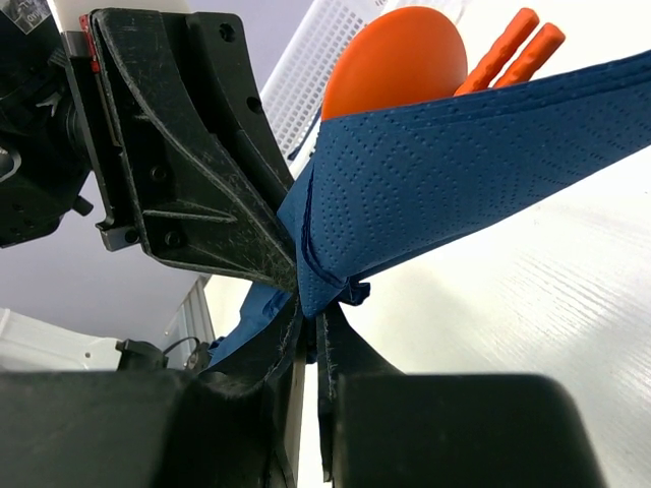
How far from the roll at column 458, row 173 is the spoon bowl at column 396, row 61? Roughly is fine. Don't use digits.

Thirty millimetres.

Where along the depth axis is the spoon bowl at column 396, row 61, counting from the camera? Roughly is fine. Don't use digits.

Ninety-two millimetres.

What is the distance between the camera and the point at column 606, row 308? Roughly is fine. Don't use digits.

Two hundred thirty-eight millimetres.

